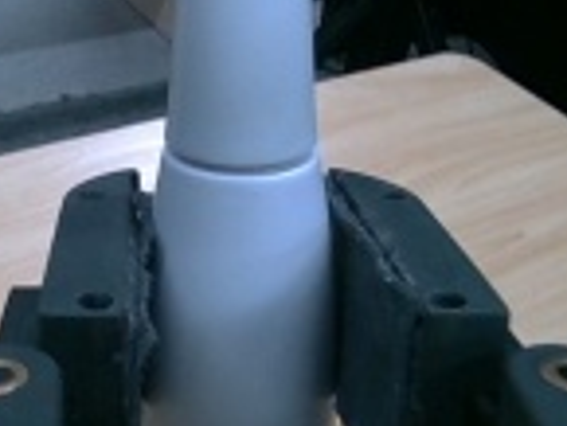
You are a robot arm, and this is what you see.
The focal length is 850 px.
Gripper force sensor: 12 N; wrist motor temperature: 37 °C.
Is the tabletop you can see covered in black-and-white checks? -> No, the tabletop has a light wood-grain look.
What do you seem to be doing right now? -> I seem to be gripping, or about to grip, a smooth, pale, tapered object between my jaws.
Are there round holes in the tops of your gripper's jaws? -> Yes, there are.
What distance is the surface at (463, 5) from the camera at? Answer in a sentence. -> The range from the camera to the surface at (463, 5) is 148.1 cm.
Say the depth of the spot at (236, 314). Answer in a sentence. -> The image puts the spot at (236, 314) at a depth of 9.2 cm.
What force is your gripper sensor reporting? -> My gripper force sensor is reporting 12 N.
